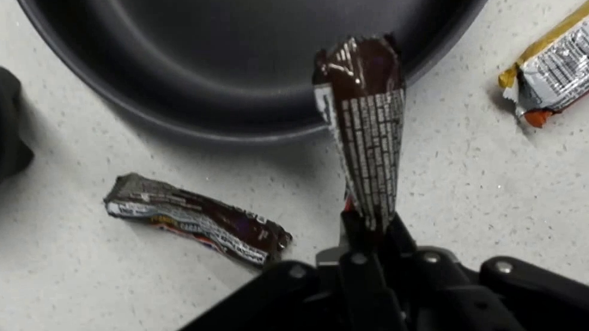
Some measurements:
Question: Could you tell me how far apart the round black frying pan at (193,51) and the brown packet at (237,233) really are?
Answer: 12.3 centimeters

